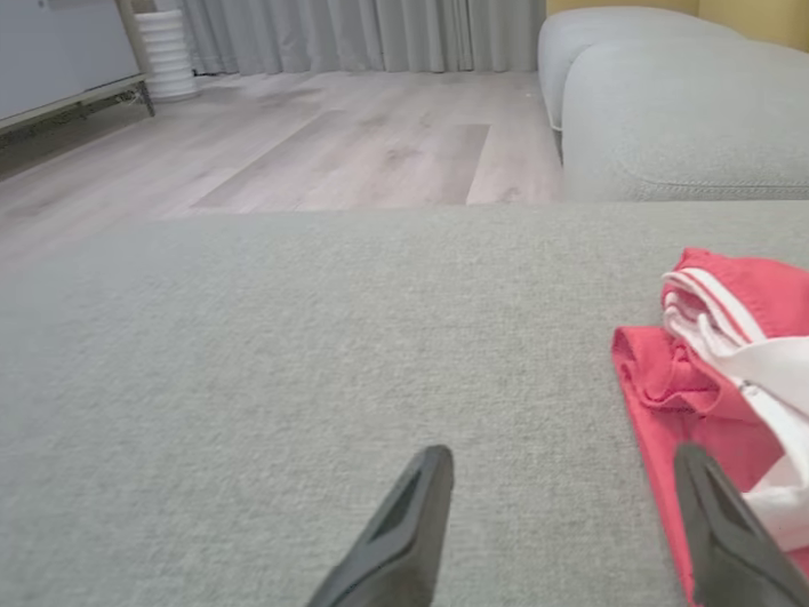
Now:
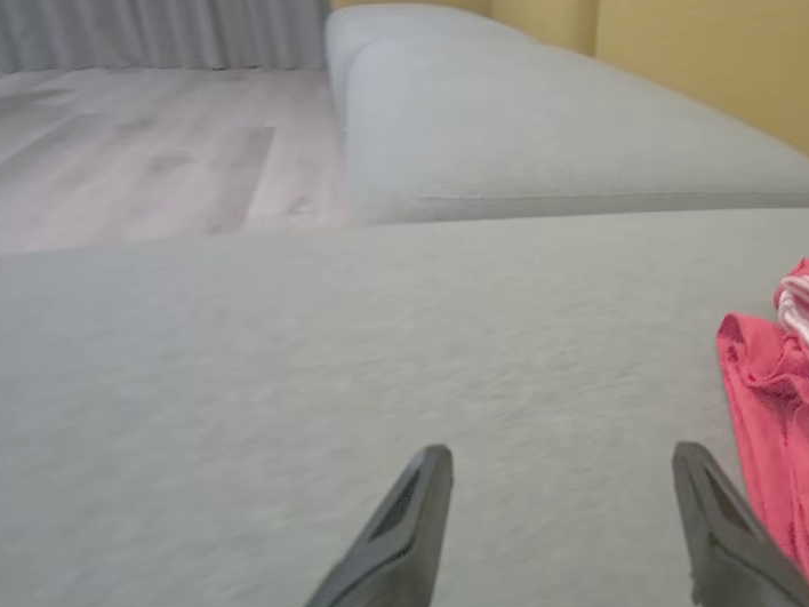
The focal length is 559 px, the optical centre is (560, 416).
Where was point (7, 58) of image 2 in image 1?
[272, 62]
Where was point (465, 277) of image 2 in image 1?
[743, 242]
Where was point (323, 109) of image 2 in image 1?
[530, 108]
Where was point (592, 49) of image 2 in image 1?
[807, 45]
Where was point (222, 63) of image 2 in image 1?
[442, 67]
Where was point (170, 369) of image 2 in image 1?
[530, 291]
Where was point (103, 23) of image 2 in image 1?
[350, 31]
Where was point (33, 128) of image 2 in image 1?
[294, 122]
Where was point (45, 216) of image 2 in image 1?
[305, 195]
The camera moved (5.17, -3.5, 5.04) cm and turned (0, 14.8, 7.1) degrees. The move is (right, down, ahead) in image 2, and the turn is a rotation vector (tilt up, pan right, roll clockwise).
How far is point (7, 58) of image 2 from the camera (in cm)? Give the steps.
Match in image 1: (272, 62)
Lens distortion: too large to triangulate
Depth ≈ 249.8 cm
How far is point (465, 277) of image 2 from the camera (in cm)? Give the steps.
Match in image 1: (743, 242)
Lens distortion: small
Corrected for the turn = (743, 242) rotated by (0, -14.8, -7.1) degrees = (571, 238)
Disparity in x = 571 − 465 = 106 px
Pixels from centre = 571 − 560 = 11 px
Depth = (focal length × move right − pixels from centre × move ahead) ÷ disparity = (559 × 5.17 − 11 × 5.04) ÷ 106 = (2890.03 − 55.44) ÷ 106 = 2834.59 ÷ 106 = 26.7 cm
